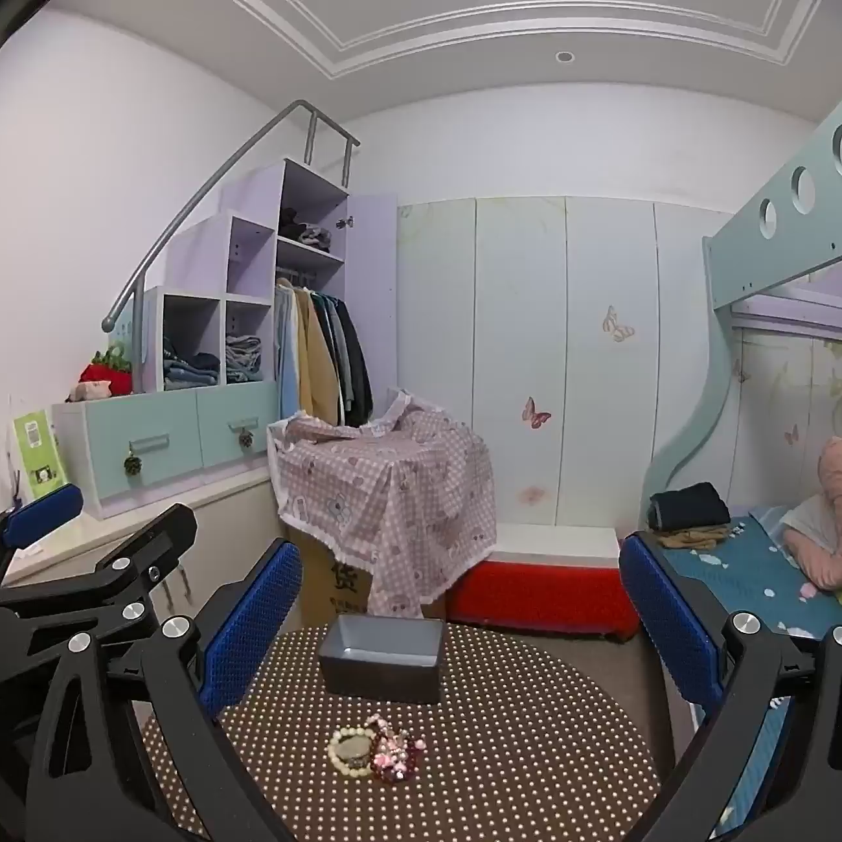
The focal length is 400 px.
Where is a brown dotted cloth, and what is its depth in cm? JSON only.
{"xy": [533, 755], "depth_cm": 30.9}
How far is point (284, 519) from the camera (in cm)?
114.4
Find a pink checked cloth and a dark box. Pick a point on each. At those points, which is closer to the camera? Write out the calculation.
Pink checked cloth: pixel (399, 495), depth ≈ 108.1 cm
Dark box: pixel (357, 650), depth ≈ 48.8 cm
Depths: 48.8 < 108.1
Answer: dark box
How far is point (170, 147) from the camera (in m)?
0.973
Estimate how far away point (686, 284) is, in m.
1.395
